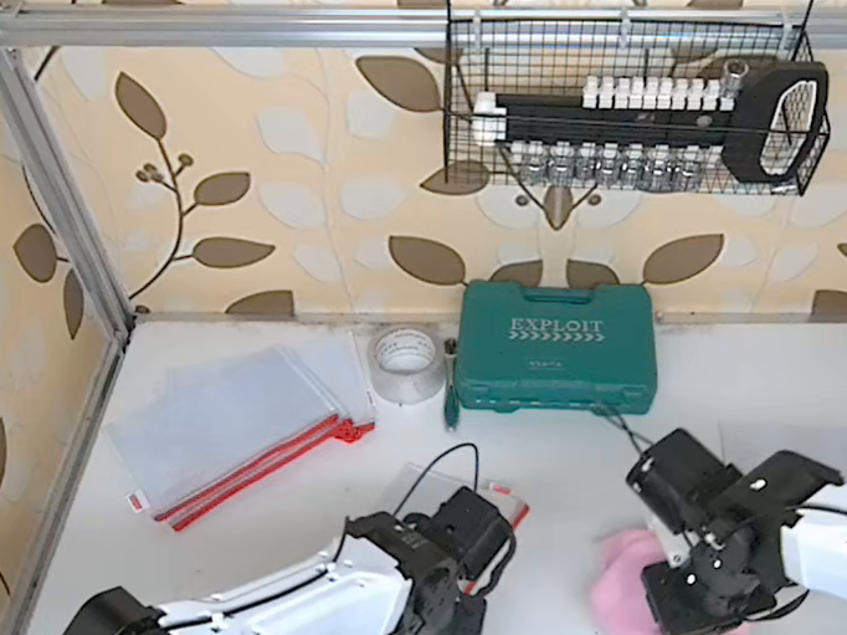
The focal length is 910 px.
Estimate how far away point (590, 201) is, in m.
1.122
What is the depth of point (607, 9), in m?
0.931
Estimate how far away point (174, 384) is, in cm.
115.6
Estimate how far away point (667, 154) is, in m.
0.878
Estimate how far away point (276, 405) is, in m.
1.159
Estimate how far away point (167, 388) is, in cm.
115.6
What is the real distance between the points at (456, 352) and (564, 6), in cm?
42.5
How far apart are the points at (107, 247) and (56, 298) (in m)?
0.093
